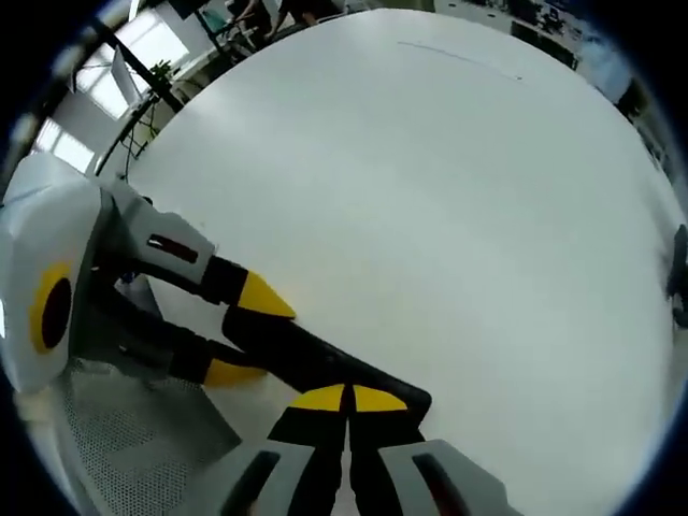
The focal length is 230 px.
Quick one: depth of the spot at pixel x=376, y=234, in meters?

0.156

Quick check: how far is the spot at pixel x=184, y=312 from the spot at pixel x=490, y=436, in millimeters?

275

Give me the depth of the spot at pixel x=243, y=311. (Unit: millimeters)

148

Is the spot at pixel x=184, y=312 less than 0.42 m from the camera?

Yes.

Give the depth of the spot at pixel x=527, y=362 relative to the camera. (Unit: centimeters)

11.1

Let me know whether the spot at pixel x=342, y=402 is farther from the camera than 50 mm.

Yes.

